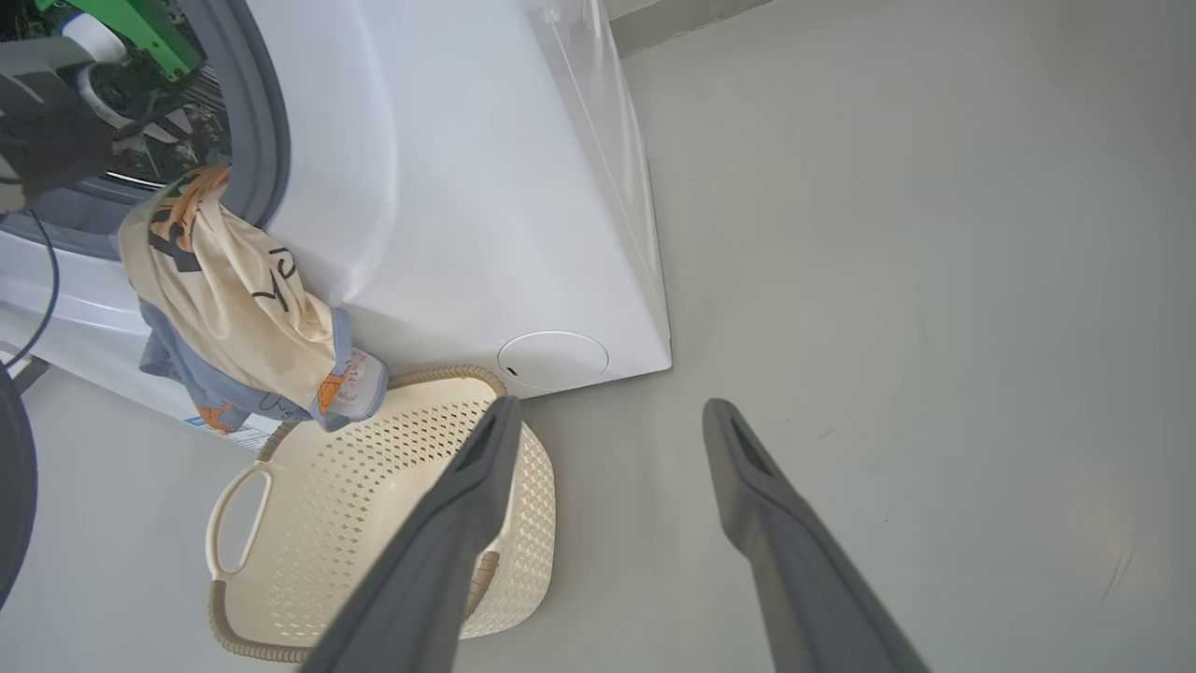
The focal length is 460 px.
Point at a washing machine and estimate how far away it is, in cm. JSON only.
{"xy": [449, 187], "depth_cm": 27.8}
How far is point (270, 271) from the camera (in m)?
0.31
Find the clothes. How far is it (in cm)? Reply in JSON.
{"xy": [243, 317], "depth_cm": 31.6}
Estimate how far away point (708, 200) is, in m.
0.59
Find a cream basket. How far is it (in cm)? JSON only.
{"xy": [373, 506], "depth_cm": 49.8}
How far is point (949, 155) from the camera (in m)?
0.50
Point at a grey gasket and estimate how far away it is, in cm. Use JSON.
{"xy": [253, 121], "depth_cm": 25.3}
